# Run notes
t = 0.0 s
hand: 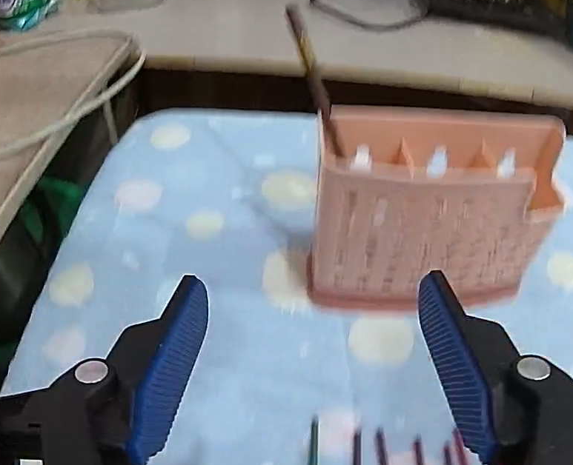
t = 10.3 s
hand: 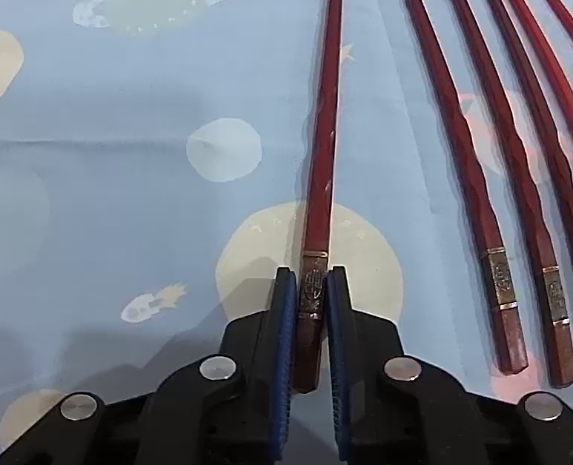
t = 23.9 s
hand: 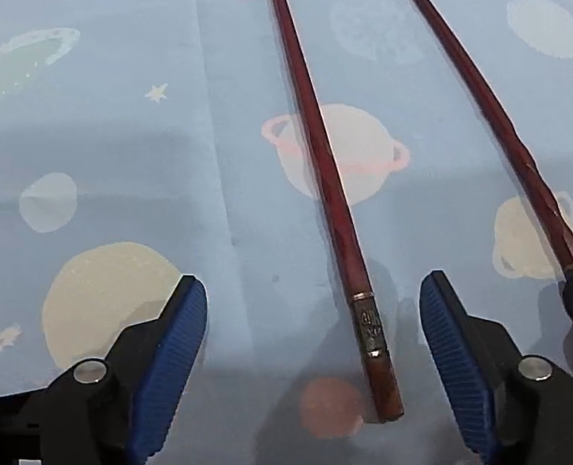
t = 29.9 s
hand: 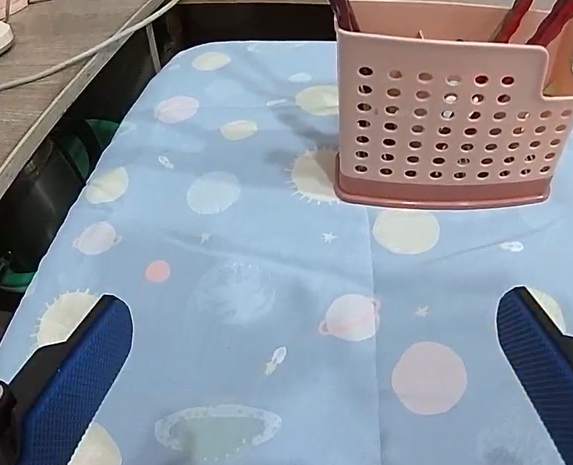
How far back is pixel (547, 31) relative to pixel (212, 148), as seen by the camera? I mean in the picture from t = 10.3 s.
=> Approximately 0.026 meters
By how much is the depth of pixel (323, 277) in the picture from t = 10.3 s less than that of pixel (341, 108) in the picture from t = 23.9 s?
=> 0.034 meters
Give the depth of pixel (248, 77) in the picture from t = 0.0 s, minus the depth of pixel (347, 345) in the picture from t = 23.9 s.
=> 0.481 meters
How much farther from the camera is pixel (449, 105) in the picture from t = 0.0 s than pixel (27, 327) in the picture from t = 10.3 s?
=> 0.499 meters
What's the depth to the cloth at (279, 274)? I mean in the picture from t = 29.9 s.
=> Approximately 0.323 meters
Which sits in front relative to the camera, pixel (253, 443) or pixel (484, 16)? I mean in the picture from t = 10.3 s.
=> Pixel (253, 443)
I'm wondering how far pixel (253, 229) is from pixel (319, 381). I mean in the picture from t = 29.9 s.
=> Approximately 0.131 meters
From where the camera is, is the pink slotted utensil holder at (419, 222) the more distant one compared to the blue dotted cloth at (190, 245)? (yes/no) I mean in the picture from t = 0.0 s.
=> No
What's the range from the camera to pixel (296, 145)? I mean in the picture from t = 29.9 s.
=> Approximately 0.406 meters
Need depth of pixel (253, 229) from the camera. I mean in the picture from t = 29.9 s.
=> Approximately 0.350 meters
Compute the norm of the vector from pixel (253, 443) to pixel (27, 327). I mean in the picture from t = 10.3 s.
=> Approximately 0.094 meters
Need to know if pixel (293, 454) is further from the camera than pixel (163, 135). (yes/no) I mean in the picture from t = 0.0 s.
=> No
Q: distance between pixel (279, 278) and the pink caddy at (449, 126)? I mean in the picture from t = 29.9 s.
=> Approximately 0.158 meters
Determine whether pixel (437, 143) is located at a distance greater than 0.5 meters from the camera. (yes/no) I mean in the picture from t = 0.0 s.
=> No
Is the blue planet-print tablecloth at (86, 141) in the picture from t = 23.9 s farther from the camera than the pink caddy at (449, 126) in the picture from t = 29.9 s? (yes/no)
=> No
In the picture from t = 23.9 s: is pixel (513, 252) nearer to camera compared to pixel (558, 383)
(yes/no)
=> No
